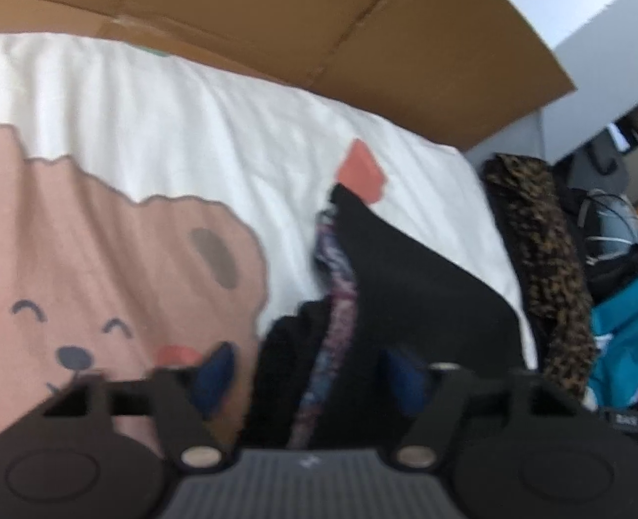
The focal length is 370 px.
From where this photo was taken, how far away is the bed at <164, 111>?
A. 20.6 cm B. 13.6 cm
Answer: A
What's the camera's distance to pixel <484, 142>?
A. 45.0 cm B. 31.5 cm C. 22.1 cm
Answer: A
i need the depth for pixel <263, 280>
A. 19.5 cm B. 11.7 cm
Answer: A
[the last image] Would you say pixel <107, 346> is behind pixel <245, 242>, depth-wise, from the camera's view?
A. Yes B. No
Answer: B
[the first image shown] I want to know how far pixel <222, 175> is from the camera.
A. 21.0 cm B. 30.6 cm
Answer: A
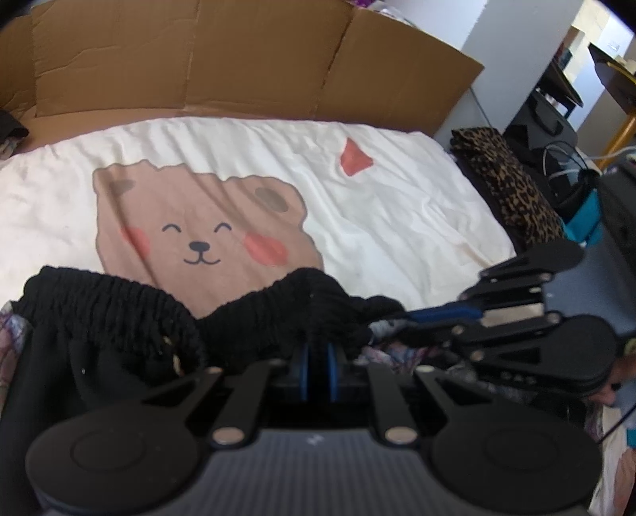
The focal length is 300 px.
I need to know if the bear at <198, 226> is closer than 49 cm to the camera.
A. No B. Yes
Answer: B
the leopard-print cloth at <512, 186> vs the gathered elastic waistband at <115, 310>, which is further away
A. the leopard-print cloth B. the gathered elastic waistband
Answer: A
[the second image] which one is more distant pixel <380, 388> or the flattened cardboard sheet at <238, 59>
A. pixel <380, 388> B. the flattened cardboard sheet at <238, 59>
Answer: B
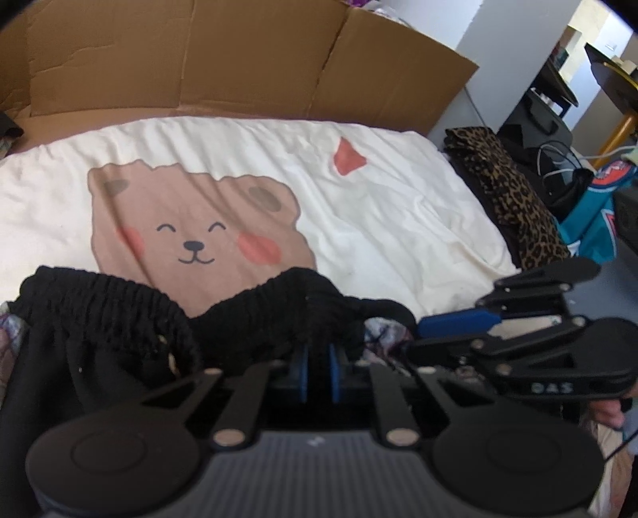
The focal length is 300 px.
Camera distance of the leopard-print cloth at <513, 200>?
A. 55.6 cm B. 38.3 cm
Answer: B
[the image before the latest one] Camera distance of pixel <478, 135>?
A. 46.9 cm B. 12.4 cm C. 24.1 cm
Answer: A
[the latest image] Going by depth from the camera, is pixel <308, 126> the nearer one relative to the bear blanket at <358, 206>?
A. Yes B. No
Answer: B
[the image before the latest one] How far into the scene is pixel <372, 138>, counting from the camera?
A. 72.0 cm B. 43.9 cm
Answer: B
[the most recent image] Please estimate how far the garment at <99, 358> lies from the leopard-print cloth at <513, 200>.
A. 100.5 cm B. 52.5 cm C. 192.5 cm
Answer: B
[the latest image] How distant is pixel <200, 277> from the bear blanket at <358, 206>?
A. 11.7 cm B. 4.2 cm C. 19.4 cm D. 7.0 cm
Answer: C
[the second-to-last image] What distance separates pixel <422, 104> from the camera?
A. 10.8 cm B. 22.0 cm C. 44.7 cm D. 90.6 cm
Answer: C
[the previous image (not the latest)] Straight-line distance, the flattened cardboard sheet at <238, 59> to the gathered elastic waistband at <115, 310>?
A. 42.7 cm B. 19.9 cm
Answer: A
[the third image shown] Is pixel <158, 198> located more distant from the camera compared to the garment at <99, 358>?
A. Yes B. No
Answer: A
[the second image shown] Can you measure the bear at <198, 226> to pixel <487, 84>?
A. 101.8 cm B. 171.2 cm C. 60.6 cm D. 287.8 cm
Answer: C
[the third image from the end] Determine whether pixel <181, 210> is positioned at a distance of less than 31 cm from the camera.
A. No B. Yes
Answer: B
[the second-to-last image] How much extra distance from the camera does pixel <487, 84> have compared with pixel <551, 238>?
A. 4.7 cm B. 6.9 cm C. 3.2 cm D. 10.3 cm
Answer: B
